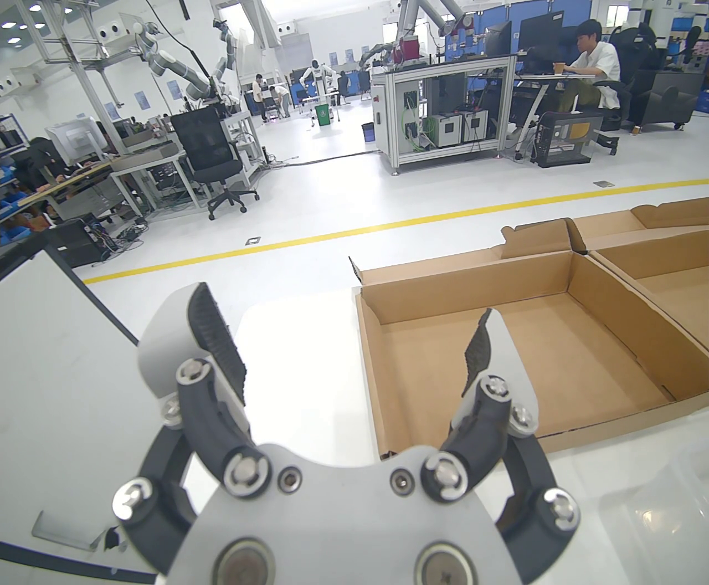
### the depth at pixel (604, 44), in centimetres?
207.4 centimetres.

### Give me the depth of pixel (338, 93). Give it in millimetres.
5519 millimetres.

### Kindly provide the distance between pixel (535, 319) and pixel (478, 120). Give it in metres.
3.125 metres.

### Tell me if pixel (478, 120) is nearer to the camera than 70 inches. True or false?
False.

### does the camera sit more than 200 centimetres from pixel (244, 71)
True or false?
True.

